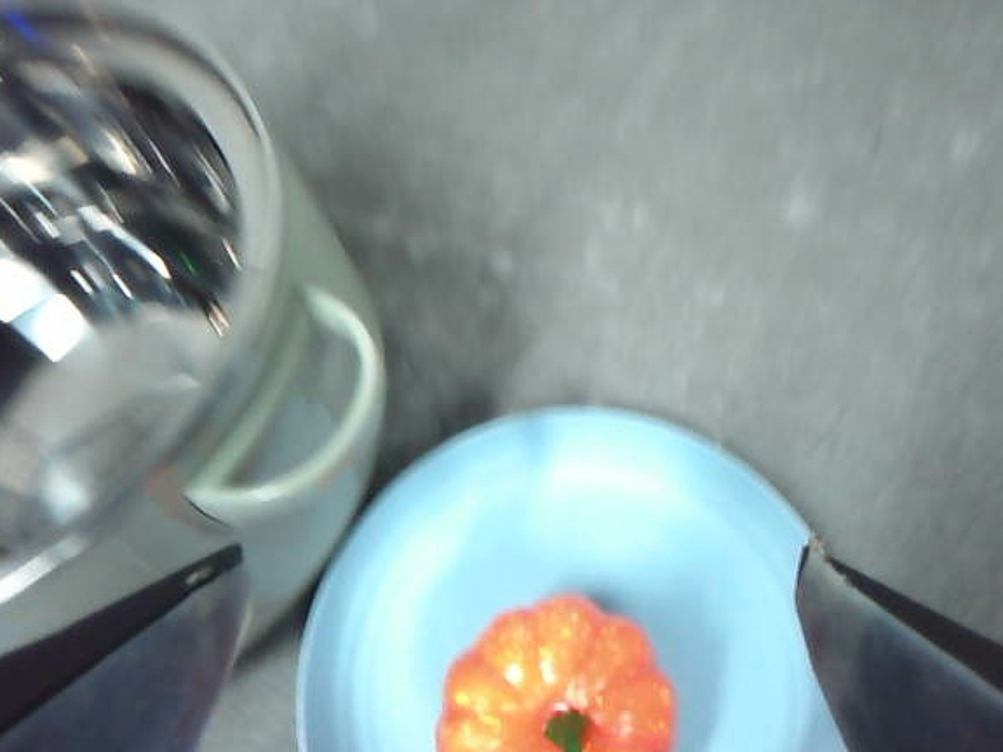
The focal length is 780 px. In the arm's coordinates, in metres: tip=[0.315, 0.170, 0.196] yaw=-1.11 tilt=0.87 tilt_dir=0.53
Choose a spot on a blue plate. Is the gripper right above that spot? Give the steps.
Blue plate: at (610, 505)
Going straight down, the gripper lands at: (551, 692)
Gap right in the image ≈ 0.023 m
Gap up in the image ≈ 0.081 m
Image right, in the arm's axes = (cos(yaw), sin(yaw)) = (cos(-1.11), sin(-1.11)) = (0.445, -0.896)
Image up, in the arm's axes = (-sin(yaw), cos(yaw)) = (0.896, 0.445)
Move = gap right * image right + gap up * image up = 0.023 * (0.445, -0.896) + 0.081 * (0.896, 0.445) = (0.083, 0.015) m
New position = tip + move = (0.315, 0.170) + (0.083, 0.015) = (0.398, 0.185) m
Distance to move = sqrt(0.083^2 + 0.015^2) = 0.084 m
Lined up (within 0.02 m)? 0.084 >= 0.02, so no
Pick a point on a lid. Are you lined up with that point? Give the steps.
Lid: at (119, 208)
Going straight down, the gripper lands at: (551, 692)
Gap right in the image ≈ -0.181 m
Gap up in the image ≈ 0.193 m
Image right, in the arm's axes = (cos(yaw), sin(yaw)) = (cos(-1.11), sin(-1.11)) = (0.445, -0.896)
Image up, in the arm's axes = (-sin(yaw), cos(yaw)) = (0.896, 0.445)
Move = gap right * image right + gap up * image up = -0.181 * (0.445, -0.896) + 0.193 * (0.896, 0.445) = (0.092, 0.248) m
New position = tip + move = (0.315, 0.170) + (0.092, 0.248) = (0.407, 0.418) m
Distance to move = sqrt(0.092^2 + 0.248^2) = 0.265 m
Lined up (within 0.02 m)? 0.265 >= 0.02, so no
